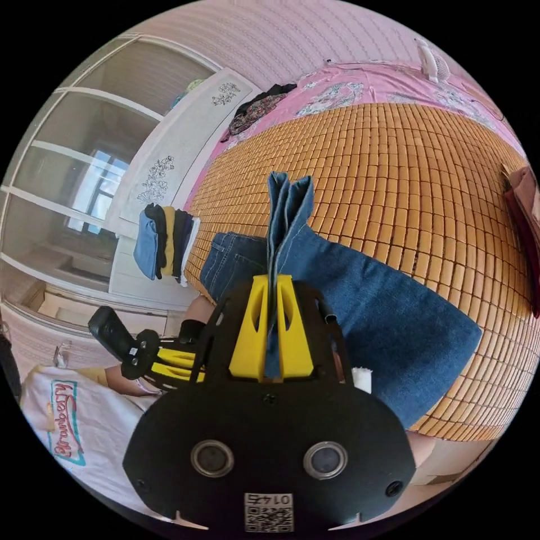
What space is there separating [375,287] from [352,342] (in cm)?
9.0

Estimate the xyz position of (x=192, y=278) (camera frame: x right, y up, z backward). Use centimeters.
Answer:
(-34.6, -1.4, -63.7)

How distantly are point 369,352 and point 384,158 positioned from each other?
1.298 ft

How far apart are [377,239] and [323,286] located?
128 mm

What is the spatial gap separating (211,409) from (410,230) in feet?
1.065

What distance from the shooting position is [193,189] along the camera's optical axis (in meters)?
1.005

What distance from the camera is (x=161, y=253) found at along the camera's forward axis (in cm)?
59.3

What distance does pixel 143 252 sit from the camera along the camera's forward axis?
1.866 ft

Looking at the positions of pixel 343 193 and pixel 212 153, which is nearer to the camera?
pixel 343 193

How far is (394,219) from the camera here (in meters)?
0.221

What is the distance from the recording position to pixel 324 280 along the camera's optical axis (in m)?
0.258

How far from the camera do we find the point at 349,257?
0.798 feet

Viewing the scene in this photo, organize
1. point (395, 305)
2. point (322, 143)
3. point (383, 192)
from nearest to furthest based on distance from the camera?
point (395, 305)
point (383, 192)
point (322, 143)

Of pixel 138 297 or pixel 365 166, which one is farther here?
pixel 138 297

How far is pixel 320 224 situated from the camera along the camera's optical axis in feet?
1.035

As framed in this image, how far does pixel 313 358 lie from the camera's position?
0.205 feet

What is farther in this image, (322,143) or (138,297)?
(138,297)

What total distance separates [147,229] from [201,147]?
92.6cm

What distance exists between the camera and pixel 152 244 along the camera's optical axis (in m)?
0.536

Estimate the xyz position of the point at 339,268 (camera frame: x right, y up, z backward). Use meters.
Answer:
(0.112, 0.012, -0.249)

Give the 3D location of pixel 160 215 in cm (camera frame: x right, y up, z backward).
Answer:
(-45.7, 24.3, -52.3)

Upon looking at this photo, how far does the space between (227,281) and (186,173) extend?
1.101 metres

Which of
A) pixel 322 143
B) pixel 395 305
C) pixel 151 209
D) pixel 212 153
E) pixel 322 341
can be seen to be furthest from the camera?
pixel 212 153
